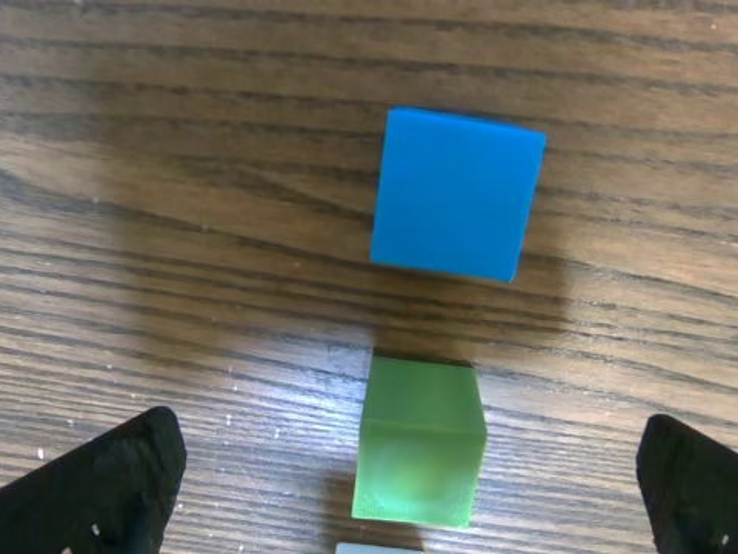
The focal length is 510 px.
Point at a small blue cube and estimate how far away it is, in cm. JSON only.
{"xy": [462, 162], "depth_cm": 8.6}
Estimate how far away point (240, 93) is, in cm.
10.6
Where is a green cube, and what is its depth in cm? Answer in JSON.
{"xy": [425, 430], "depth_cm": 10.2}
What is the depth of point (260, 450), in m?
0.135
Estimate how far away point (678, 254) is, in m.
0.116
